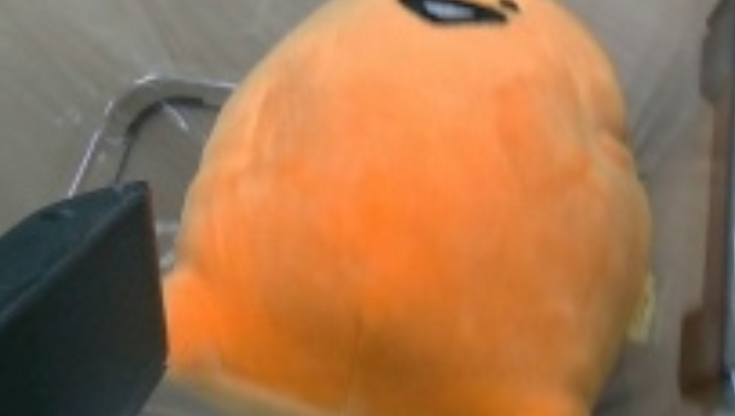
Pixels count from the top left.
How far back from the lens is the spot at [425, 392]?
Around 16.2 centimeters.
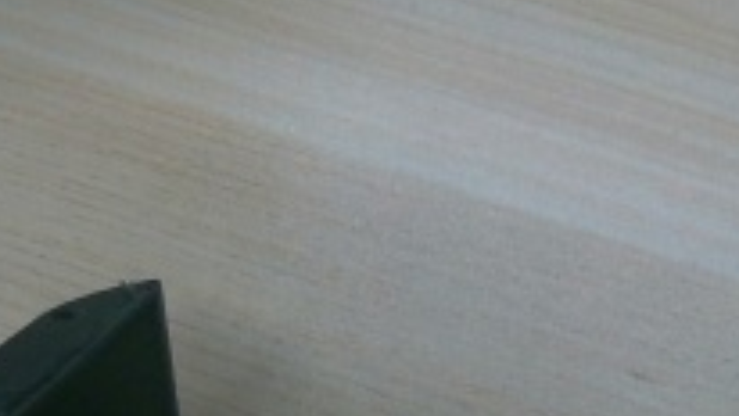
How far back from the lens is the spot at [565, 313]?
Around 10.3 centimeters.
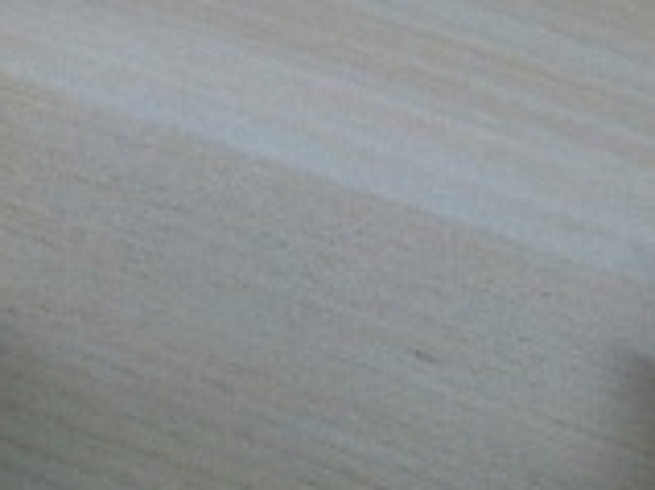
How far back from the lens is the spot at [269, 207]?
Around 11.2 centimeters.
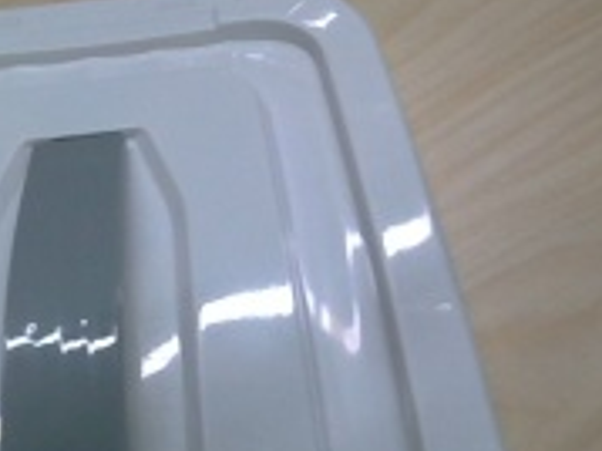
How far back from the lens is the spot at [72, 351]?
Around 15.2 centimeters.
